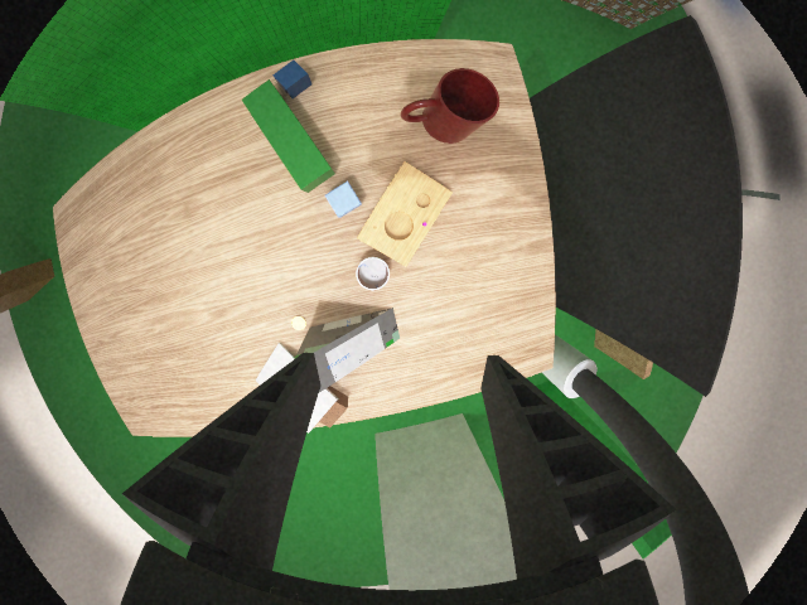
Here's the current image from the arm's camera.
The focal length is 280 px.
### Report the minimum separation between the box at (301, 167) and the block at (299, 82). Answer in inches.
0.3

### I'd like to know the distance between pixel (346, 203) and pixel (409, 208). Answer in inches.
3.2

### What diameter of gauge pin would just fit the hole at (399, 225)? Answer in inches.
1.5

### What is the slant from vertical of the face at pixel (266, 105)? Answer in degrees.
90

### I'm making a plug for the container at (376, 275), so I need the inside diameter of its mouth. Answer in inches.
1.6

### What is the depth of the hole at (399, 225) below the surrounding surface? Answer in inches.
0.5

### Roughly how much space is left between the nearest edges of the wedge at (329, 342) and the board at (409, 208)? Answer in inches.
2.4

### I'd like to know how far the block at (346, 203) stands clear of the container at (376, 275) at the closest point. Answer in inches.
2.5

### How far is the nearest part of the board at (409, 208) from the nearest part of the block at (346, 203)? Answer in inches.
0.7

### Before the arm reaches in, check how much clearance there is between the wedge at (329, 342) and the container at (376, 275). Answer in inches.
1.5

